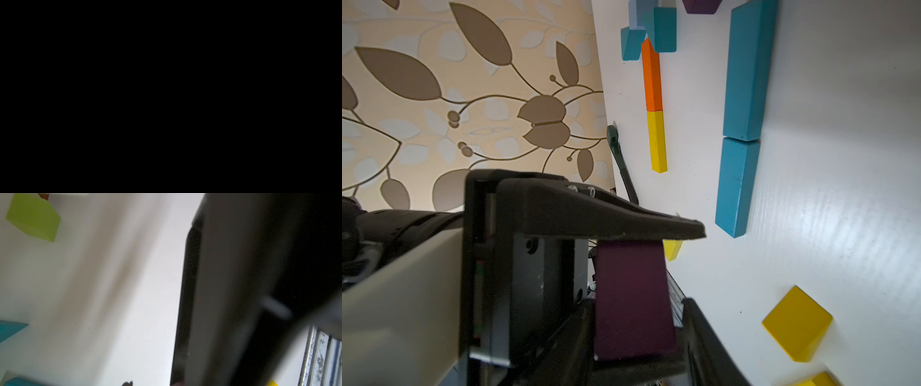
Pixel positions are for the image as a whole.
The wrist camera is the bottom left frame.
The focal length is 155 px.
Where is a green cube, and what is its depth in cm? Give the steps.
Position in the image: (33, 216)
Edges: (27, 234), (41, 198)
Size in pixels = sqrt((41 - 27)^2 + (234 - 198)^2) = 39 px
True size: about 4.0 cm
Distance from the camera = focal length * true size / size in pixels = 155 * 4.0 / 39 = 15.9 cm
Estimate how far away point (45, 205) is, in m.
0.157
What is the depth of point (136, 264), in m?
0.203
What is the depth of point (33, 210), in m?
0.154
